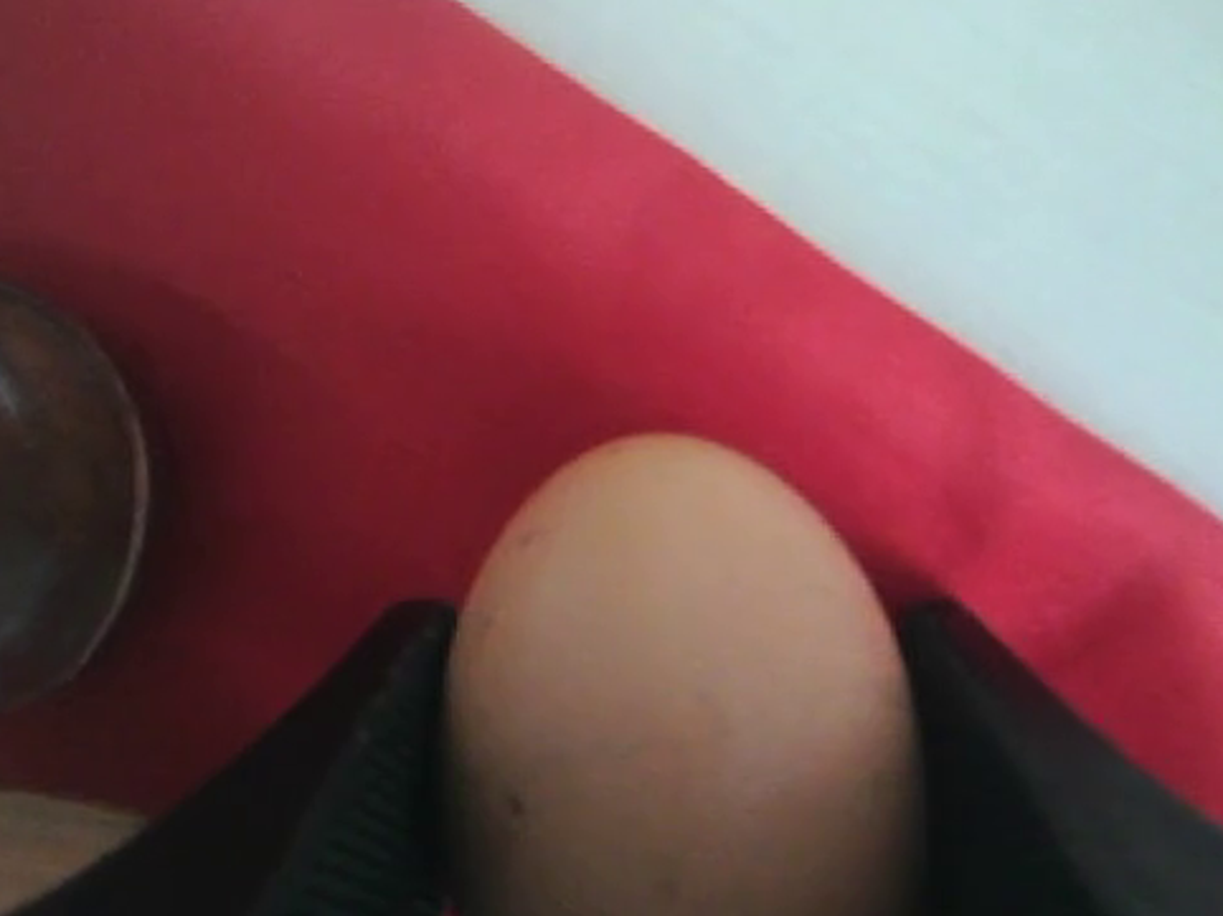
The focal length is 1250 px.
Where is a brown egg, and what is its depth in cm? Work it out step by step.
Location: (686, 765)
Opposite edges: (447, 721), (912, 721)
Apparent size = 912 - 447 = 465 px
Actual size: about 3.8 cm
Depth = focal length * actual size / apparent size = 1250 * 3.8 / 465 = 10.2 cm
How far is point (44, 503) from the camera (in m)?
0.13
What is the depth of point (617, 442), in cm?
11.7
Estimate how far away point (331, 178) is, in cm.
13.4
